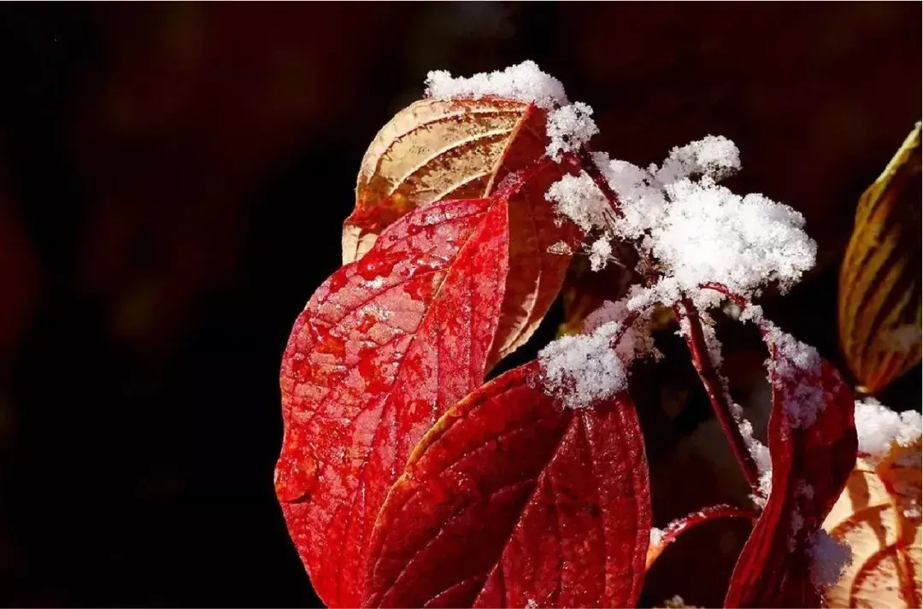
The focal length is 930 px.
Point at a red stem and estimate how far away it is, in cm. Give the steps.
Position in the image: (716, 392)
Opposite edges: (681, 300), (757, 492)
Span in pixels = sqrt((757 - 681)^2 + (492 - 300)^2) = 206 px
Physical span: about 3.0 cm
Depth = focal length * physical span / span in pixels = 930 * 3.0 / 206 = 13.5 cm
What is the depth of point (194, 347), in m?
0.188
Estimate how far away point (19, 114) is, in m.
0.165
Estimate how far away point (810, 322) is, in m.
0.181
